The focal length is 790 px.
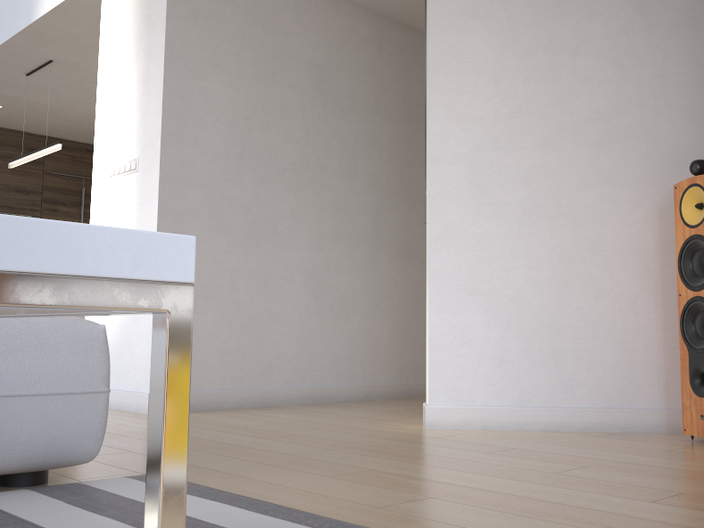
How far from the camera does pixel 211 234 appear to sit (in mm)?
4161

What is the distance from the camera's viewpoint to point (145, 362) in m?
3.92

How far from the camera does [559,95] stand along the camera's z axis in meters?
3.49

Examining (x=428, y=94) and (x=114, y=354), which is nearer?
(x=428, y=94)

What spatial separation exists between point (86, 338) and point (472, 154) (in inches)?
78.8

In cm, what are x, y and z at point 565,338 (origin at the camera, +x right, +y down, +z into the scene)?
(91, 32, 339)

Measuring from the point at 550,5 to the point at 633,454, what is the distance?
6.53ft

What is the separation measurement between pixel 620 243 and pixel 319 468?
1806 millimetres

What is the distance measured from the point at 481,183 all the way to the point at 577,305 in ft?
2.19

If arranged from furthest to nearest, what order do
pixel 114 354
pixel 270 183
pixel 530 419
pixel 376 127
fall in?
1. pixel 376 127
2. pixel 270 183
3. pixel 114 354
4. pixel 530 419

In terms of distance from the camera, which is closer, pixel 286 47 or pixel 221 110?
pixel 221 110

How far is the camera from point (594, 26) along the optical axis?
3.51 m

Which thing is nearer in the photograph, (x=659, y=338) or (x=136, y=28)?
(x=659, y=338)

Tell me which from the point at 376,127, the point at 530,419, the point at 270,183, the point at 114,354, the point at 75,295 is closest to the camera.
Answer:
the point at 75,295

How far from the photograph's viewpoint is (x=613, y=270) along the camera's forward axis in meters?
3.41

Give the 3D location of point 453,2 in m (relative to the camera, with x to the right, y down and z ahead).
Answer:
(0.46, -1.18, 3.54)

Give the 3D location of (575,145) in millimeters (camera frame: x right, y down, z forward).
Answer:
(980, -520, 3464)

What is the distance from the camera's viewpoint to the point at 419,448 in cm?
277

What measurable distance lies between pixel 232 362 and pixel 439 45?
76.5 inches

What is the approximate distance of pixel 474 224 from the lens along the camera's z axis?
3443 mm

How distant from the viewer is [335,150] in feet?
15.8

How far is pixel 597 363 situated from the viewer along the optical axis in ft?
11.1

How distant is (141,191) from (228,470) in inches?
86.2
